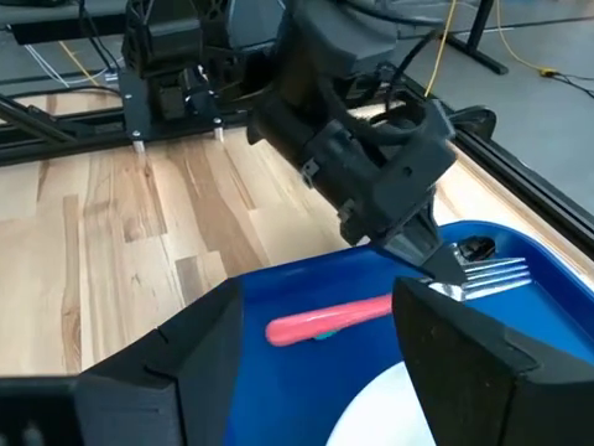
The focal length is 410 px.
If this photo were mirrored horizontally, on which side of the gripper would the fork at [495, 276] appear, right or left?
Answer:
left
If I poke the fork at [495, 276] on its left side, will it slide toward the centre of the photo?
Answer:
no
